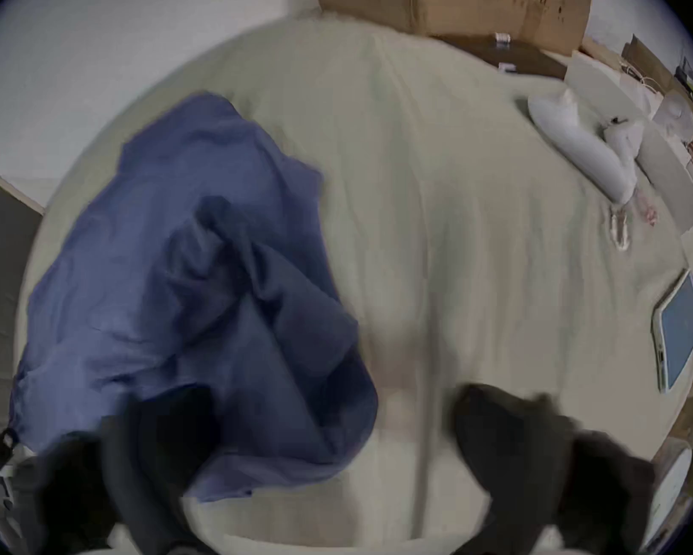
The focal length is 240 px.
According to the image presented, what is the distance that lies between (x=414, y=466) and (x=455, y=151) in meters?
0.187

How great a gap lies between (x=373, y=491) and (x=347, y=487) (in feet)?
0.042

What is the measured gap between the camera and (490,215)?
0.124m

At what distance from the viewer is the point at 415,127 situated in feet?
0.507

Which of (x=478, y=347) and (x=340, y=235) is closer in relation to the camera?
(x=478, y=347)

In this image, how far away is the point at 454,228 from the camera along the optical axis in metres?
0.124

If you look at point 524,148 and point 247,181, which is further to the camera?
point 524,148

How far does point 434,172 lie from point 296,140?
10.6cm

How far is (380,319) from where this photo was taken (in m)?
0.113

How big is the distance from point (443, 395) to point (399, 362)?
0.086 ft

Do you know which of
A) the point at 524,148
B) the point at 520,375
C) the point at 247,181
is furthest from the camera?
the point at 524,148

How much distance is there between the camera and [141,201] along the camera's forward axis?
0.401ft

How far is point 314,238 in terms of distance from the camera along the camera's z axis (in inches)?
4.40

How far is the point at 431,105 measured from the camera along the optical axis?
163mm

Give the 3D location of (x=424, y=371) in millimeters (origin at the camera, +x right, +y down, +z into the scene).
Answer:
(36, 43, 102)

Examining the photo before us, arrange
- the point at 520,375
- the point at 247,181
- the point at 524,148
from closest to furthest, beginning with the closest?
the point at 520,375 < the point at 247,181 < the point at 524,148

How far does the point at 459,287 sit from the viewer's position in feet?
0.371

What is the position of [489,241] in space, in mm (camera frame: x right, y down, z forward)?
(79, -20, 119)

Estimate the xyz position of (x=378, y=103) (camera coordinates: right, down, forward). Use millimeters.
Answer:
(29, -147, 170)

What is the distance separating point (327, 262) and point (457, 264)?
2.63 inches

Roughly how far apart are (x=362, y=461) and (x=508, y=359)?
85mm

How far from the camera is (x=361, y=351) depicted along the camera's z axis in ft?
0.339
